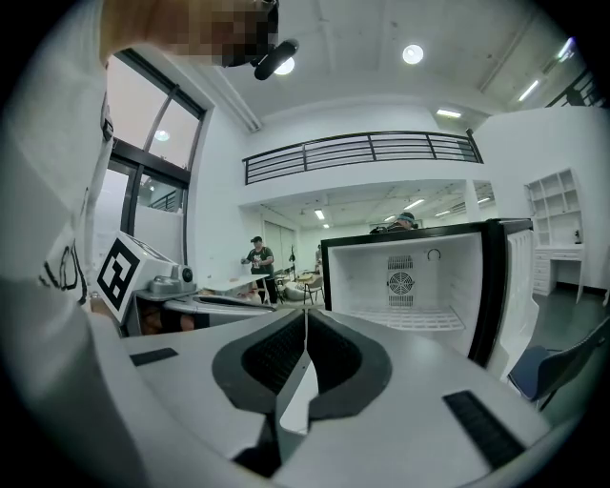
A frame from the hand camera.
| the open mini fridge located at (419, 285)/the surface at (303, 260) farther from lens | surface at (303, 260) |
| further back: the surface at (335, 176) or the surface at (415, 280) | surface at (335, 176) |
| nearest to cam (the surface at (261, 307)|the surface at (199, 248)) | surface at (261, 307) |
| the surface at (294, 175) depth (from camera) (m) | 3.0 |
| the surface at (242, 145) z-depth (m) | 3.3 |
